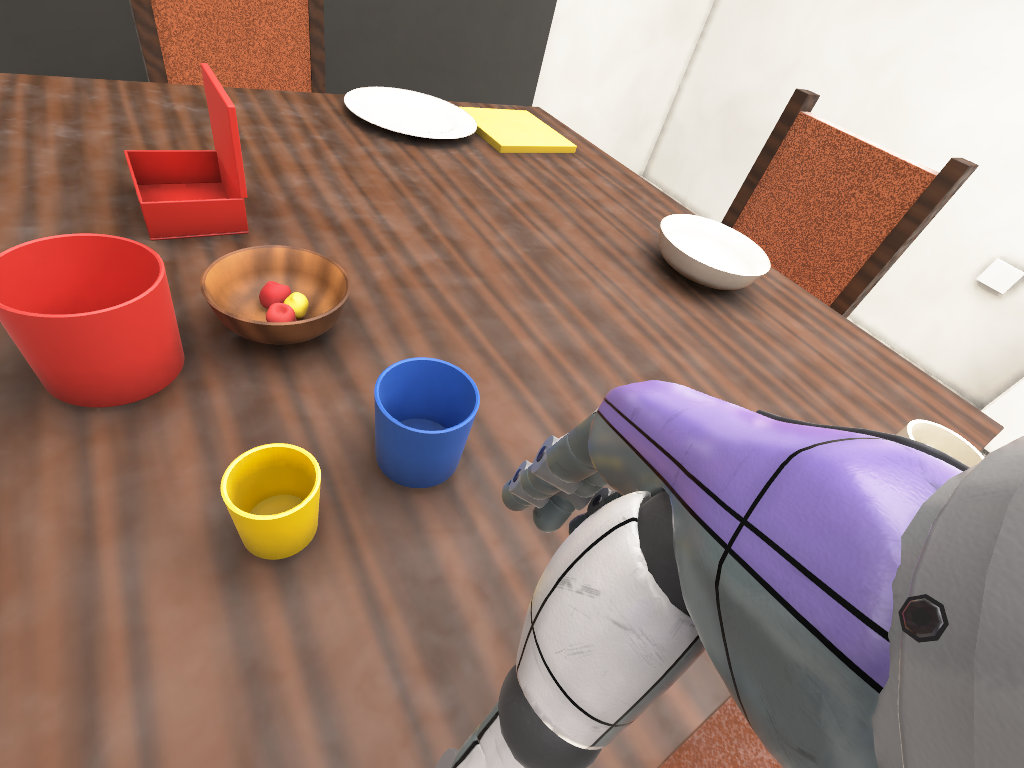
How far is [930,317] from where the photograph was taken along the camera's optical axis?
7.476 ft

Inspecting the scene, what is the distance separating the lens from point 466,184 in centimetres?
85.1

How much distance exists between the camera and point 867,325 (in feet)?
8.179

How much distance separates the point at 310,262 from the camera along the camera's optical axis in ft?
1.727

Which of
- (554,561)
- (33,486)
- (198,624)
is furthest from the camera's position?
(33,486)

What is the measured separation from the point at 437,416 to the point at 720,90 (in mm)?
3148

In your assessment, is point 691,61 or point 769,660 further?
point 691,61

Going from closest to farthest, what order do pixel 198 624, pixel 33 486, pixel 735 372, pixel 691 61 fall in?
pixel 198 624, pixel 33 486, pixel 735 372, pixel 691 61

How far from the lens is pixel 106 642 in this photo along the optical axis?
0.952 feet

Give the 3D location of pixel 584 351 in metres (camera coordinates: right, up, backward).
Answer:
(0.087, 0.039, -0.595)

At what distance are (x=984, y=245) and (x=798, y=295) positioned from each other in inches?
77.56

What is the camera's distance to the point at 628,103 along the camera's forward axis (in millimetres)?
2878

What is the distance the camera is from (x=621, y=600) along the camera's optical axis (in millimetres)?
82

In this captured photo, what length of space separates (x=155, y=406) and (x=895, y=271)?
9.534 ft

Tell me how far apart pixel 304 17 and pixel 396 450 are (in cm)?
149.8

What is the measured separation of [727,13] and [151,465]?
3.395 m

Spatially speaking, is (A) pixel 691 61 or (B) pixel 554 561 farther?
(A) pixel 691 61

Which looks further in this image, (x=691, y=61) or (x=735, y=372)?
(x=691, y=61)

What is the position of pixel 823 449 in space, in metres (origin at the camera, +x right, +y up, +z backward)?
(0.042, -0.009, -0.067)

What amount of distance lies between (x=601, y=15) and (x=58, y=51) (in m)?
2.164

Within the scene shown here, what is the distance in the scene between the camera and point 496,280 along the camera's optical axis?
0.660 metres

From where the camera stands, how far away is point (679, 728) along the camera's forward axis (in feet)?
1.077

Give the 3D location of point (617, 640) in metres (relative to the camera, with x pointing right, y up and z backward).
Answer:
(0.018, -0.043, -0.083)
